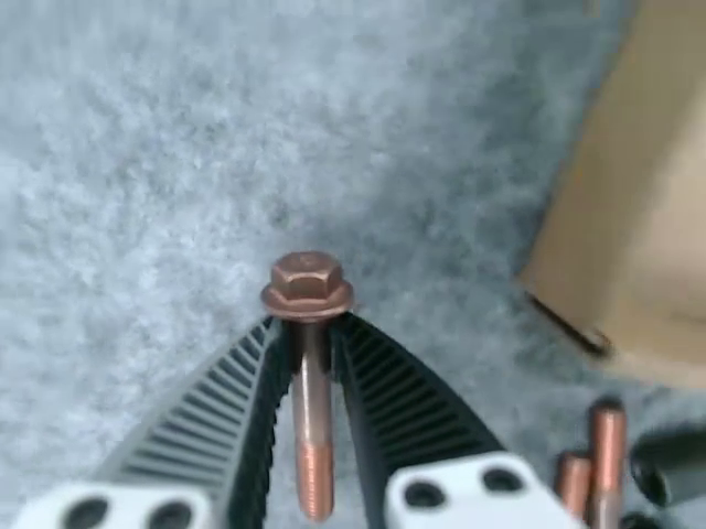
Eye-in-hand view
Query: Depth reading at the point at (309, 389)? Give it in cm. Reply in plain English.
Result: From the lens, the point at (309, 389) is about 11.8 centimetres away.
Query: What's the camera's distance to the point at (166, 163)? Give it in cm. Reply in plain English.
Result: The camera's distance to the point at (166, 163) comes out to 12.9 centimetres.
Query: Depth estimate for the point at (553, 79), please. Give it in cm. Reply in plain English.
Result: The point at (553, 79) lies at roughly 13.0 centimetres from the camera.
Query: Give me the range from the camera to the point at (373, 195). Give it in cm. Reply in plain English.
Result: The point at (373, 195) lies at roughly 13.5 centimetres from the camera.
